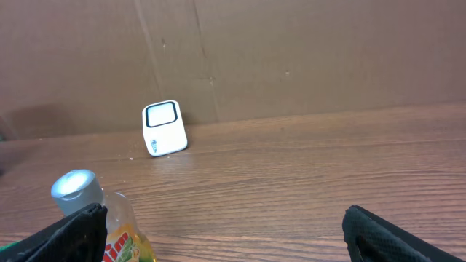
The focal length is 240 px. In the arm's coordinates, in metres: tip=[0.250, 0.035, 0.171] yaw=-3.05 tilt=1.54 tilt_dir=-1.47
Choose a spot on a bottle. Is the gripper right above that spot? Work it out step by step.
Bottle: pixel (76, 189)
Going straight down, the gripper lands: below the image
Error right in the image ~ -0.124 m
Error up in the image ~ 0.069 m
Image right, in the arm's axes = (cos(yaw), sin(yaw)) = (cos(-3.05), sin(-3.05)) = (-0.996, -0.091)
Image up, in the arm's axes = (-sin(yaw), cos(yaw)) = (0.091, -0.996)
Move = error right * image right + error up * image up = -0.124 * (-0.996, -0.091) + 0.069 * (0.091, -0.996) = (0.130, -0.057) m
Goal = tip + move = (0.250, 0.035) + (0.130, -0.057) = (0.380, -0.022) m
Distance to move = sqrt(0.130**2 + (-0.057)**2) = 0.142 m
Lined up (within 0.02 m)? 0.142 >= 0.02, so no
